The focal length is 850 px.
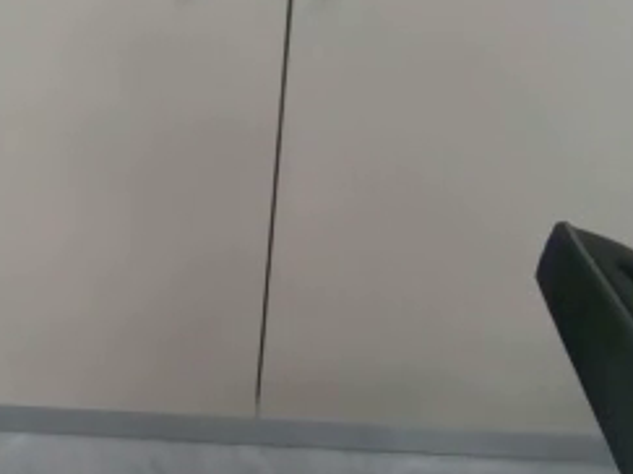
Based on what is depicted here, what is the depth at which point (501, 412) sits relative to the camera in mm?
746

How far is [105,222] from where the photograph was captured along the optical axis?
59.3 centimetres

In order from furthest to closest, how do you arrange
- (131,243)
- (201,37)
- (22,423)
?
(22,423) > (131,243) > (201,37)

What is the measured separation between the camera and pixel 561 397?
73.5 cm

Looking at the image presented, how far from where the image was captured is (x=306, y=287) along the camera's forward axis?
0.645 m

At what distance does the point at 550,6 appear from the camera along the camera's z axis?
1.669ft

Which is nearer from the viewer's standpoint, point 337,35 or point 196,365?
point 337,35

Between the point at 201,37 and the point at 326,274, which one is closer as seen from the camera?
the point at 201,37

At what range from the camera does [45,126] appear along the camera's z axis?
0.538 meters

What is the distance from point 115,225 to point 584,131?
0.316 meters

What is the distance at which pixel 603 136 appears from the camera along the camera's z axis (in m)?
0.568

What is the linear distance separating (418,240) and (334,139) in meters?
0.107

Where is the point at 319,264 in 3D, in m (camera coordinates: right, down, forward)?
(-0.002, 0.022, 0.630)

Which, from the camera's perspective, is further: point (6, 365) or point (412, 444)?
point (412, 444)

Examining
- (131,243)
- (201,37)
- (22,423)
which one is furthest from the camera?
(22,423)

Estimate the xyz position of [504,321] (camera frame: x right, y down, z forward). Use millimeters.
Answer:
(138, 67, 674)

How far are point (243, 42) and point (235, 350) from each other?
0.900ft

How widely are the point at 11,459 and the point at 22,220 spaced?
1.062ft

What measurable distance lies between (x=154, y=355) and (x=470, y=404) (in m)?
0.271

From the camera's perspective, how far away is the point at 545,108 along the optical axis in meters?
0.552

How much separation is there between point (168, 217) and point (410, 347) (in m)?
0.228

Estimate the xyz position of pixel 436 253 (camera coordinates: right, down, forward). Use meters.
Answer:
(0.081, 0.014, 0.626)

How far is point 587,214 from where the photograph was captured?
61.0cm
